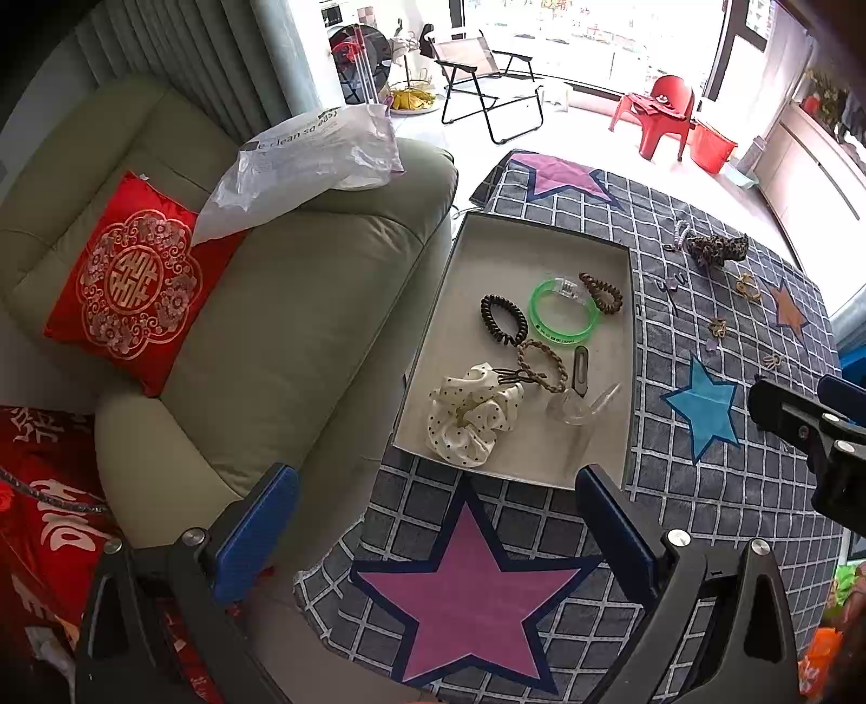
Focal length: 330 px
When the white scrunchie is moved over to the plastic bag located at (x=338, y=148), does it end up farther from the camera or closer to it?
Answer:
farther
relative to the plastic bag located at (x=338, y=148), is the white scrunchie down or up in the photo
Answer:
down
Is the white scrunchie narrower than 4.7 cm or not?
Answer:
nope
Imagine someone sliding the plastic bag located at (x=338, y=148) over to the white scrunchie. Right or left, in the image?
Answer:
right
